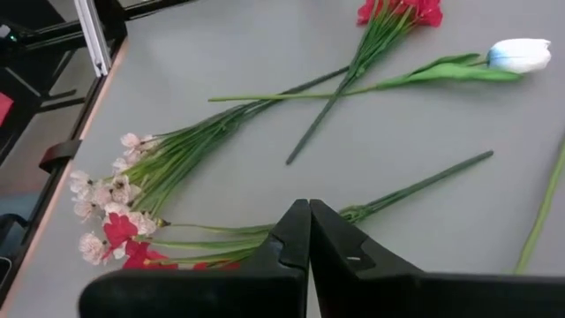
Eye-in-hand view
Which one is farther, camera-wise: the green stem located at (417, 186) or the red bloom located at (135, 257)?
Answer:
The green stem lies farther out.
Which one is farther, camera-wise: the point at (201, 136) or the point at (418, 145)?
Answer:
The point at (201, 136) lies farther out.
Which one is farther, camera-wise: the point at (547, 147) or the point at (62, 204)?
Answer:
The point at (62, 204) lies farther out.
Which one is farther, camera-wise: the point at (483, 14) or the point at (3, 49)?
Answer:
The point at (3, 49) lies farther out.
